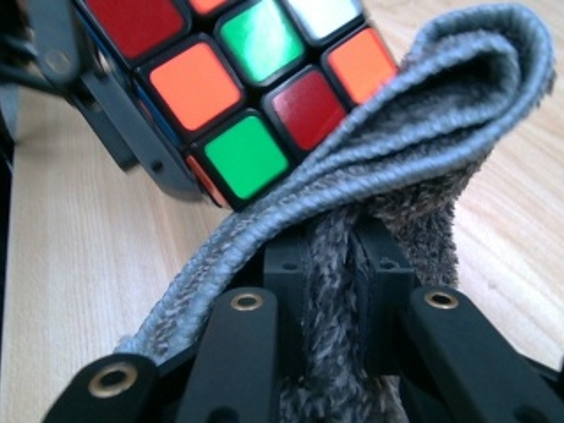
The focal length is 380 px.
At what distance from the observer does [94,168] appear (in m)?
0.261

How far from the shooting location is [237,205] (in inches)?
3.67

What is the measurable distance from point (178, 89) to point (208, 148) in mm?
18

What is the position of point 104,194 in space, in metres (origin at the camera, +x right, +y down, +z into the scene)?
(-0.112, -0.011, 0.245)

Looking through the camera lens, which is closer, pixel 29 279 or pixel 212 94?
pixel 212 94

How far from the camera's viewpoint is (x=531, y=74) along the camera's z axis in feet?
0.271

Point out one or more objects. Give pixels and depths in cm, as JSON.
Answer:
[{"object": "cube", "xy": [244, 80], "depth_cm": 11.1}, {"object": "folded grey cloth", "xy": [409, 166], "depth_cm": 8.4}]

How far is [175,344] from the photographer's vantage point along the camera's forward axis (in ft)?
0.286

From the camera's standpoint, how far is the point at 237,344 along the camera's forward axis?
0.059 metres

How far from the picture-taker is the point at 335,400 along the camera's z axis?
81 mm

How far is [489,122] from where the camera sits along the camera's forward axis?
85 mm

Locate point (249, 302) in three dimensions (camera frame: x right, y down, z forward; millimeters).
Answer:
(-6, 17, 71)

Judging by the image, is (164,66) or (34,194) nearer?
(164,66)

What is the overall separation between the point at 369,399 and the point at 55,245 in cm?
20.5

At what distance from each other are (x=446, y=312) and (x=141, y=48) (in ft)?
0.321

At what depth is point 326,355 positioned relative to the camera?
0.268 feet

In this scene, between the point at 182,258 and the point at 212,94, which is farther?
the point at 182,258

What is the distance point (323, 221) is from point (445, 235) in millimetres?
53
